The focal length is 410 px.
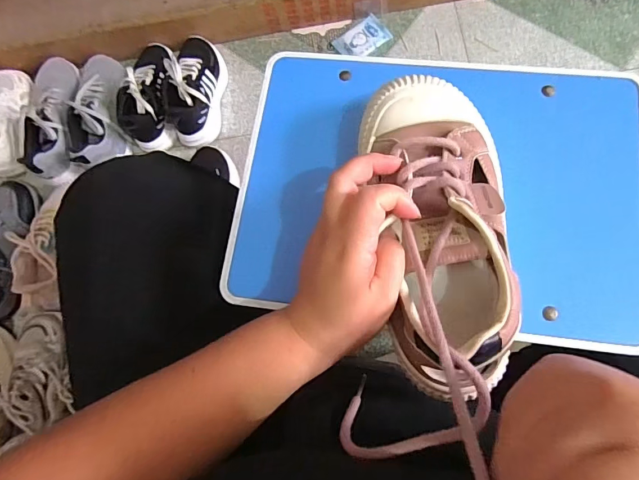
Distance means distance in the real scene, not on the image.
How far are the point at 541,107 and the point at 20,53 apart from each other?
1068mm

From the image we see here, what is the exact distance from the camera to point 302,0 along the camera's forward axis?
84.6 cm

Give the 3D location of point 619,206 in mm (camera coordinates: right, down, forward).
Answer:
(246, -27, 300)

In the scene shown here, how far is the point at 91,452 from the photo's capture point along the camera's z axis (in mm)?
259

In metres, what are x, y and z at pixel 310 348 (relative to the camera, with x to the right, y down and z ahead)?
(-0.003, 0.066, 0.259)

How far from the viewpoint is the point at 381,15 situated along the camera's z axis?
87.1 centimetres

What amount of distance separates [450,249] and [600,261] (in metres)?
0.139

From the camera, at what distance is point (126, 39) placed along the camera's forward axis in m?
0.931

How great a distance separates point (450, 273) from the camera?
0.935 feet

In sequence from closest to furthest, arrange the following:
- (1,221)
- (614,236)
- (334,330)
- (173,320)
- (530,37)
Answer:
(334,330), (614,236), (173,320), (530,37), (1,221)

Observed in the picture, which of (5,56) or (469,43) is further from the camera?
(5,56)

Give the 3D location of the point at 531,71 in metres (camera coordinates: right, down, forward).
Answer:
(0.196, -0.155, 0.342)

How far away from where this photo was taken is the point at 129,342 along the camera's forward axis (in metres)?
0.400

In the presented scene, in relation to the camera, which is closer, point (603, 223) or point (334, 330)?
point (334, 330)

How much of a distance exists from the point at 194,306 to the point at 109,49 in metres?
0.788

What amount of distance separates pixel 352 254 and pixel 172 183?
236mm

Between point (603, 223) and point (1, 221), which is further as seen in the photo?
point (1, 221)

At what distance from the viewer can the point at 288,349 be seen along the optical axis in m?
0.259

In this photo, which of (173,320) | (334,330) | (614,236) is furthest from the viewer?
(173,320)

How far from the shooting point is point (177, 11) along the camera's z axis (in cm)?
86.5

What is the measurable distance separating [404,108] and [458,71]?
0.107 meters

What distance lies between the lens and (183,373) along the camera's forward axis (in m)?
0.272

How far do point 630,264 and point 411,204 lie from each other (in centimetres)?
19.6
